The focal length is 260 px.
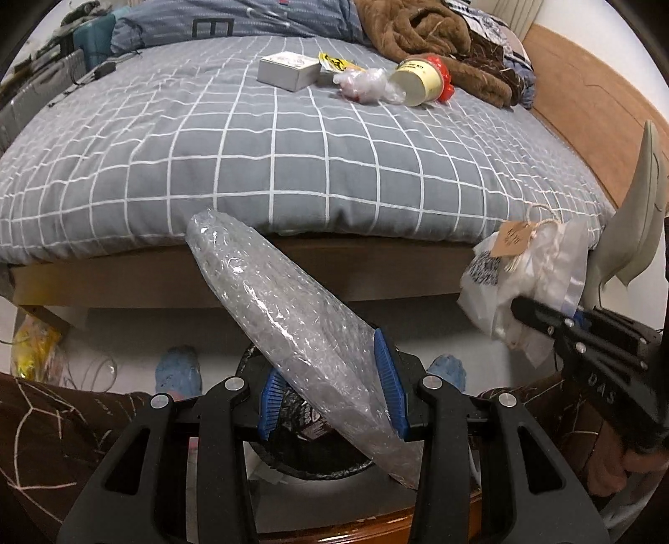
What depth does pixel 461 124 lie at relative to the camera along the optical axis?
1.155 ft

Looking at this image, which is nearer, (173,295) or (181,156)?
(181,156)

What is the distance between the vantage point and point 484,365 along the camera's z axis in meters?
0.69

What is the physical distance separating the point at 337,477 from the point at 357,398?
1.067 feet

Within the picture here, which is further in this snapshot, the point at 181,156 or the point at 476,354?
the point at 476,354

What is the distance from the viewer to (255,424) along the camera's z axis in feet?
0.20

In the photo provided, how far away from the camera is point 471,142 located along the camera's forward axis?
0.30m

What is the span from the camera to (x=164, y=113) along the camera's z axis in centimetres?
20.3

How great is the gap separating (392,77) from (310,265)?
313mm

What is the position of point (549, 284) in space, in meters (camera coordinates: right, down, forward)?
(0.138, 0.006, 0.120)

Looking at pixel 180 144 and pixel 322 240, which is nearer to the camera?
pixel 180 144

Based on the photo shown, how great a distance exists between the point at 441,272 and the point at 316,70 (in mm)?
371

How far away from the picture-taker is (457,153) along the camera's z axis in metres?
0.26

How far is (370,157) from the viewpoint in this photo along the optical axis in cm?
22.4

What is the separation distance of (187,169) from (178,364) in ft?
1.62

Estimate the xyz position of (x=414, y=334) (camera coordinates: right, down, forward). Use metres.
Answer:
(0.236, 0.169, 0.699)

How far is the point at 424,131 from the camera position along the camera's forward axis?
0.888ft
